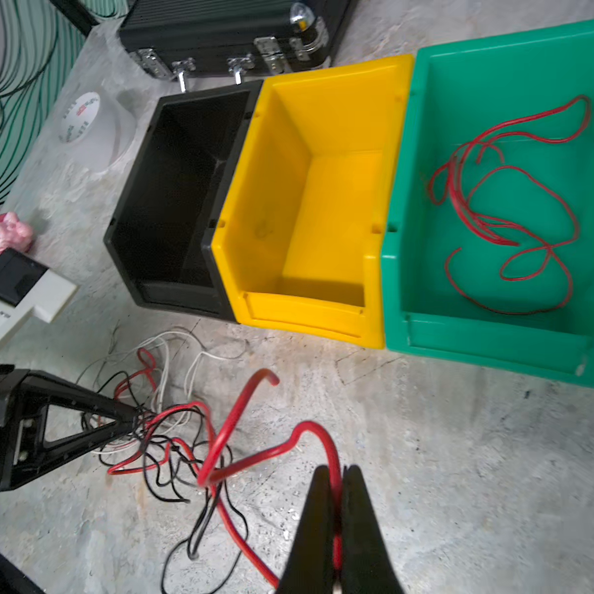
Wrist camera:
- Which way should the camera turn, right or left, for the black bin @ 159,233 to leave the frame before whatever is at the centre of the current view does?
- right
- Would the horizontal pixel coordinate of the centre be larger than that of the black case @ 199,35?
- yes
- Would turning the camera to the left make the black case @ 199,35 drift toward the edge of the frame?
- no
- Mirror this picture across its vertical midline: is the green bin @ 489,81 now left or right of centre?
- left
